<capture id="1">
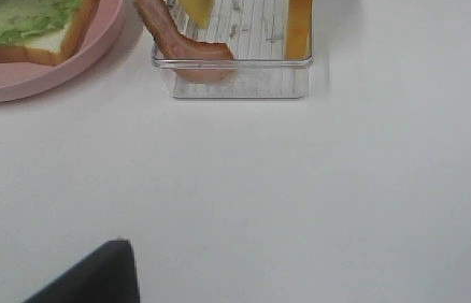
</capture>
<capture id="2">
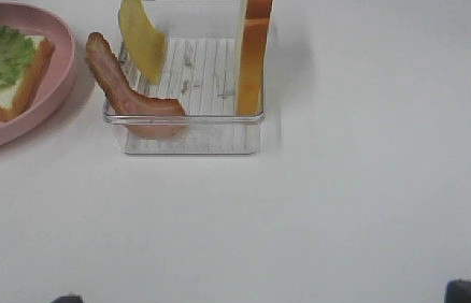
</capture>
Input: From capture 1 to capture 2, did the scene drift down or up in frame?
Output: Down
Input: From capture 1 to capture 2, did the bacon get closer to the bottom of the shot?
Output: Yes
